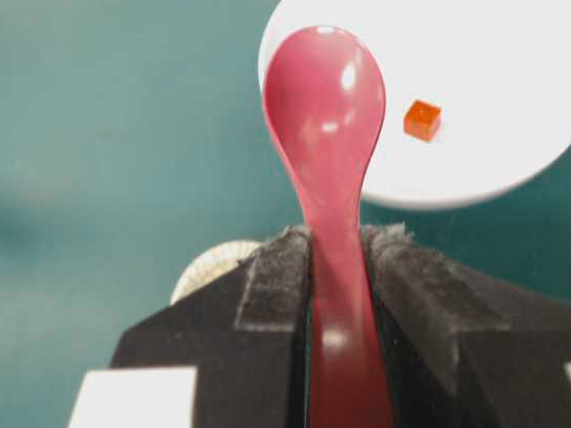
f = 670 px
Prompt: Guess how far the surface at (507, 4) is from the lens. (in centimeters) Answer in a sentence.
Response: The surface at (507, 4) appears at a camera distance of 34.6 cm.

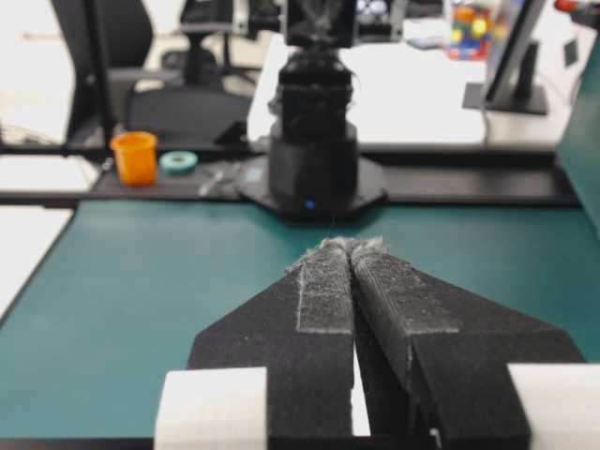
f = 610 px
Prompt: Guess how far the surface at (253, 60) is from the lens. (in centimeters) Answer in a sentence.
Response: The surface at (253, 60) appears at a camera distance of 331.5 cm.

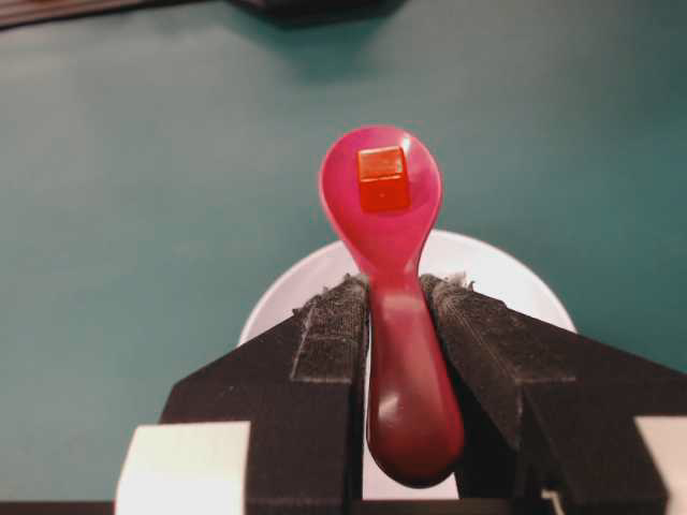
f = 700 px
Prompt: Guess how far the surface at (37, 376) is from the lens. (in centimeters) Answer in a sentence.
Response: The surface at (37, 376) appears at a camera distance of 40.2 cm.

